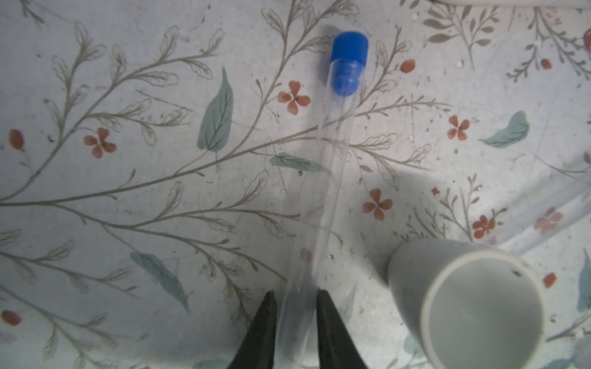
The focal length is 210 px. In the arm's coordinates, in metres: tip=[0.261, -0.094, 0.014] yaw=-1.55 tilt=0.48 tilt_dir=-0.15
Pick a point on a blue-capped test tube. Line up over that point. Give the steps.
Blue-capped test tube: pixel (304, 277)
Where the gripper would land: (293, 302)
Offset right in the image ~ 0.005 m
Offset up in the image ~ 0.010 m
Image right, in the arm's axes = (cos(yaw), sin(yaw)) = (cos(-1.55), sin(-1.55)) = (0.021, -1.000)
Image up, in the arm's axes = (-sin(yaw), cos(yaw)) = (1.000, 0.021)
Move = offset right * image right + offset up * image up = 0.005 * (0.021, -1.000) + 0.010 * (1.000, 0.021) = (0.010, -0.005) m
Target = tip + move = (0.261, -0.094) + (0.010, -0.005) = (0.271, -0.099) m
Length of the move = sqrt(0.010**2 + (-0.005)**2) = 0.011 m
Lined up already (within 0.02 m)? 0.011 < 0.02, so yes
